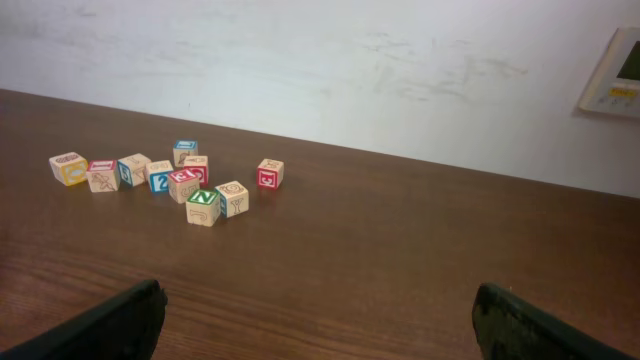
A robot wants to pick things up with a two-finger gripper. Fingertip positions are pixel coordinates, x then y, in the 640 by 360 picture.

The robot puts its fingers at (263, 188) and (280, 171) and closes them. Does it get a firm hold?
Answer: Yes

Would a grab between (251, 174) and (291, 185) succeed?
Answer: Yes

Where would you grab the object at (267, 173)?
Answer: [[254, 175], [287, 183]]

